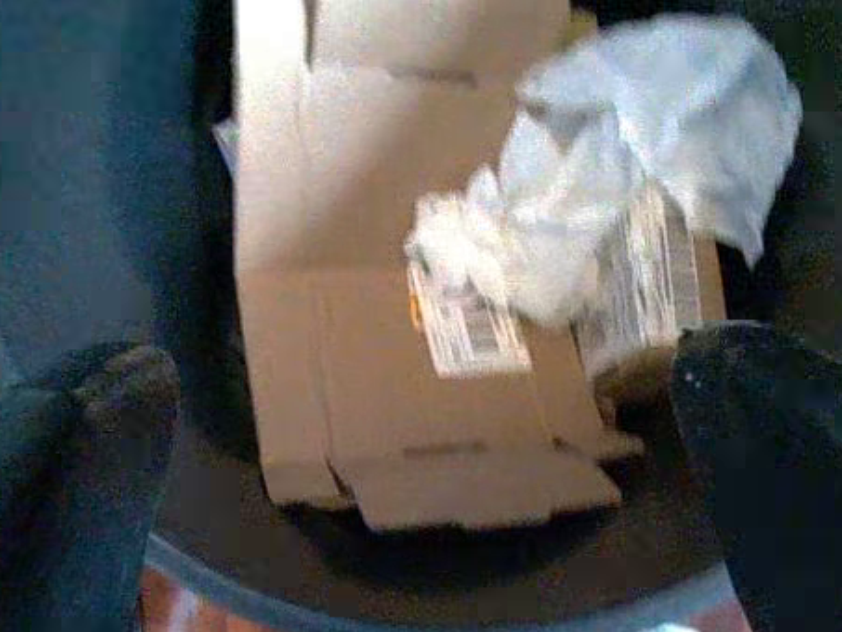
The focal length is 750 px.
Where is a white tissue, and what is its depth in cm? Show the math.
Position in the image: (684, 103)
Endpoints: (411, 234), (800, 107)
Apparent span = sqrt((800 - 411)^2 + (234 - 107)^2) = 409 px
Real span ≈ 16.5 cm
Depth = focal length * real span / apparent span = 750 * 16.5 / 409 = 30.3 cm
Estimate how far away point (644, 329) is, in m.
0.314
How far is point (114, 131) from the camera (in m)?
0.294
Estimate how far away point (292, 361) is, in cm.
33.7
